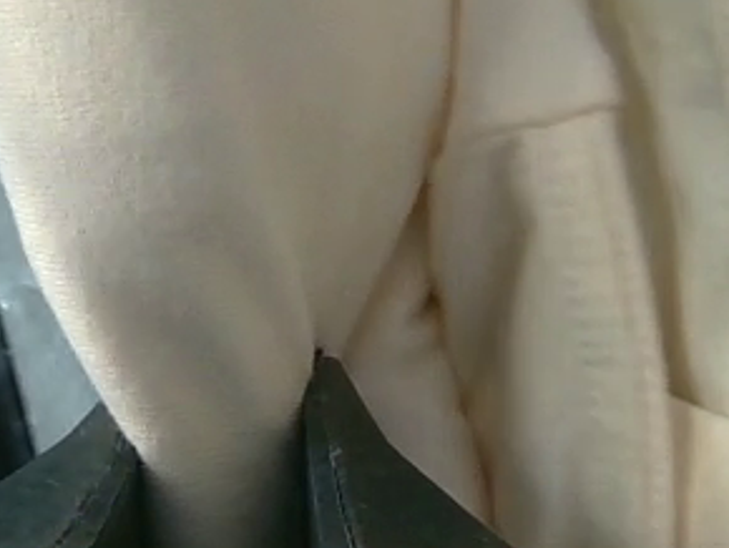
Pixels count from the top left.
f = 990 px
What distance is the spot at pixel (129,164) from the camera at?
101 millimeters

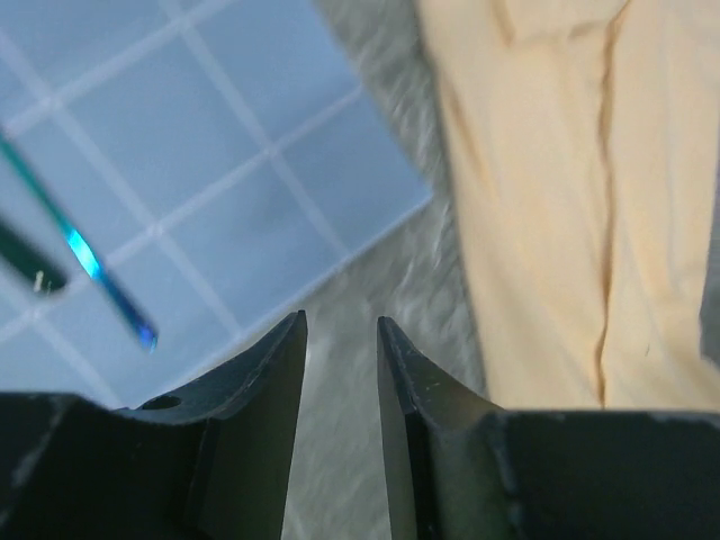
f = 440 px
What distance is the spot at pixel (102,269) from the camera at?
251 millimeters

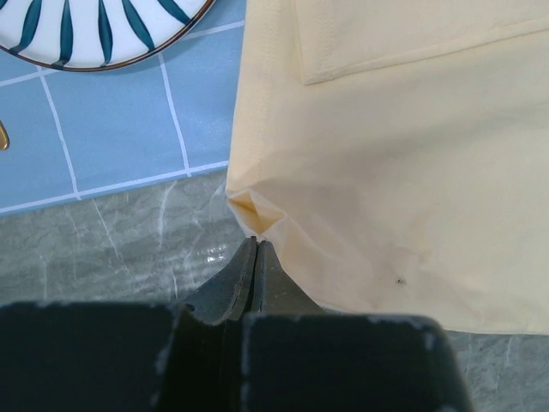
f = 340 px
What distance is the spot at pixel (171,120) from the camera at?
221 millimeters

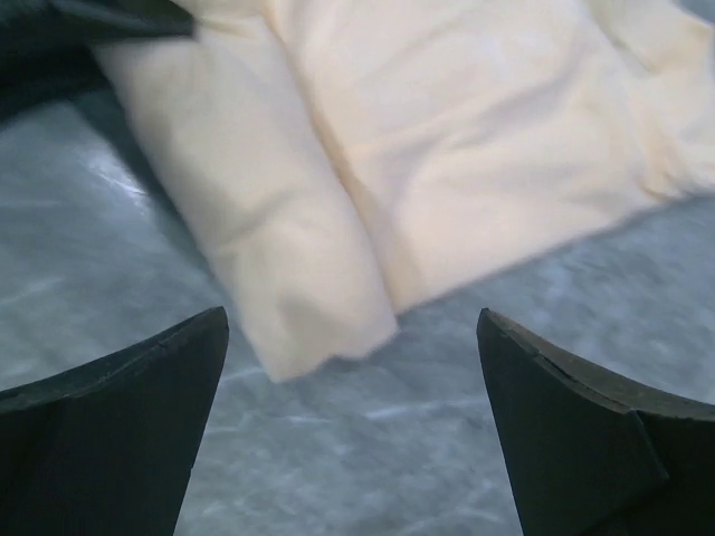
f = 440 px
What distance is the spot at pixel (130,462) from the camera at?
90 millimeters

